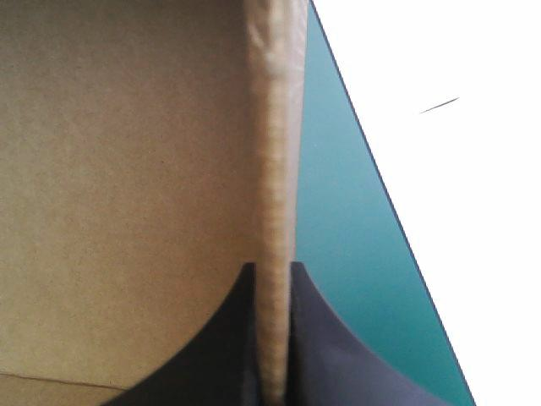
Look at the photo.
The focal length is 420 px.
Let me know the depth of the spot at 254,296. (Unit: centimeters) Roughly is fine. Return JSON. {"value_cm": 10}
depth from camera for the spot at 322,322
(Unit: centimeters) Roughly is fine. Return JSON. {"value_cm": 9}
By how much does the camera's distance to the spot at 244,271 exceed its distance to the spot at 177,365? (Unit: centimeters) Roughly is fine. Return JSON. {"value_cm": 4}
